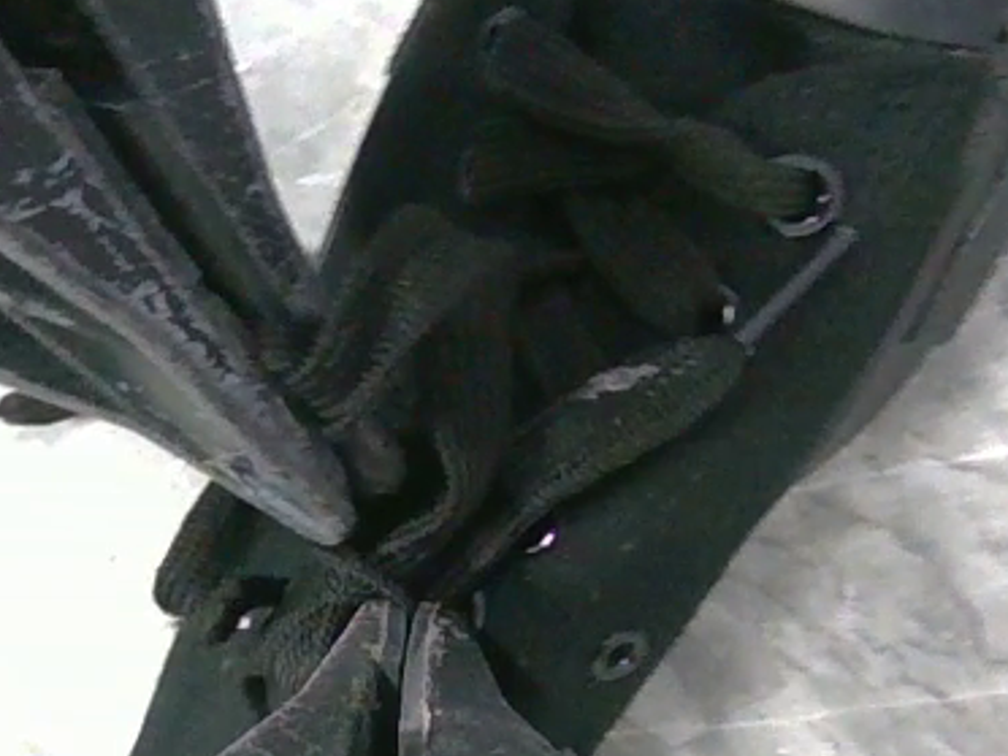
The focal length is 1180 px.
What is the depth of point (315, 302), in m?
0.122
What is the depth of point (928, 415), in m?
0.169
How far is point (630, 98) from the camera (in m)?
0.138
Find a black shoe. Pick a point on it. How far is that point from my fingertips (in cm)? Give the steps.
Where the fingertips would meet: pixel (417, 636), depth ~ 14.9 cm
Black shoe: pixel (741, 58), depth ~ 13.4 cm
Ahead = object depth - fingertip depth = 13.4 - 14.9 = -1.5 cm
Right of the fingertips ~ 3.8 cm
Down from the fingertips ~ -6.8 cm
Distance = sqrt(ahead**2 + right**2 + down**2) = sqrt((-1.5)**2 + 3.8**2 + (-6.8)**2) = 7.9 cm
